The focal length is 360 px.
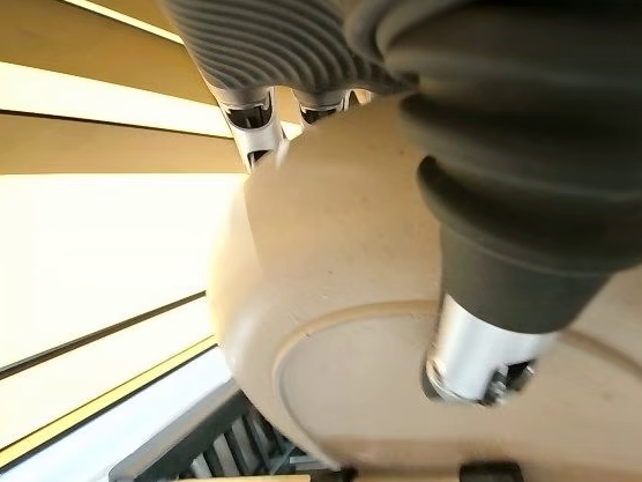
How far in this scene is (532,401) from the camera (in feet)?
0.340

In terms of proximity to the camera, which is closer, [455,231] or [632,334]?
[455,231]

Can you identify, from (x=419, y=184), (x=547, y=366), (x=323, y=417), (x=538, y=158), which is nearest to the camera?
(x=538, y=158)

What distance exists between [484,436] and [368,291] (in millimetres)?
75

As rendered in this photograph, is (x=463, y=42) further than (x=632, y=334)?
No

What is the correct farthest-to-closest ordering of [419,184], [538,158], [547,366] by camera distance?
[547,366]
[419,184]
[538,158]

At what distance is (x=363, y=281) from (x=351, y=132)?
40 millimetres

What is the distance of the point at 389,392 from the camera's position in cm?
12.1

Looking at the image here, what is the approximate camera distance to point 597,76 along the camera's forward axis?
1.62 inches

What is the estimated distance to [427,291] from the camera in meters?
0.092

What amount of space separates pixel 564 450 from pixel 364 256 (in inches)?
3.81

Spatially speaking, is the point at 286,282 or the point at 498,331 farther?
the point at 286,282

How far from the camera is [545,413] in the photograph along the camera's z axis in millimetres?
105

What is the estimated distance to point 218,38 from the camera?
0.087 meters

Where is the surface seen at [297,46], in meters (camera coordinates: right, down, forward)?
(-0.005, -0.044, 0.086)

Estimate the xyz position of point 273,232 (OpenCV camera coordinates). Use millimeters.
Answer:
(-14, -2, 110)

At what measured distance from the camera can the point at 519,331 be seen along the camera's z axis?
0.225ft

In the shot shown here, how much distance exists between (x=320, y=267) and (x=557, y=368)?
71 millimetres

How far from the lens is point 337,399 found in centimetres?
13.0

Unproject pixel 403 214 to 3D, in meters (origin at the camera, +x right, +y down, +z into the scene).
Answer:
(0.021, -0.007, 0.092)

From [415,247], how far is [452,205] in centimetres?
3.2

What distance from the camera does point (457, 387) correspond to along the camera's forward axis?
88 mm
